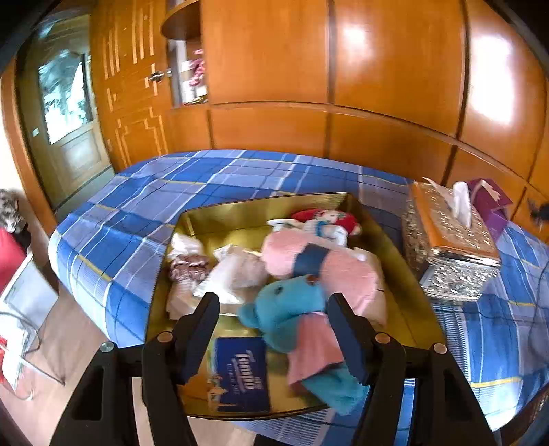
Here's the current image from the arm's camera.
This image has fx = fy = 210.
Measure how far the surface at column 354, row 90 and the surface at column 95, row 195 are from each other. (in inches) Close to 33.0 in.
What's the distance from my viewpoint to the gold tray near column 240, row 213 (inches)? Approximately 12.7 in.
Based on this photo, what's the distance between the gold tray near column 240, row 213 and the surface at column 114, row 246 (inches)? That's roughly 10.1 in.
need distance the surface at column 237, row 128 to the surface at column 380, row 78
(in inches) I'd say 17.7 in.
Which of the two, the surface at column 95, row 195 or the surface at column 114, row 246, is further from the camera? Looks like the surface at column 95, row 195.
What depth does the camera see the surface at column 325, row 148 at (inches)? 21.8 in.
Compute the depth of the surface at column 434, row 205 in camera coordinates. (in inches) The camera is 8.3 in from the surface at column 434, row 205.
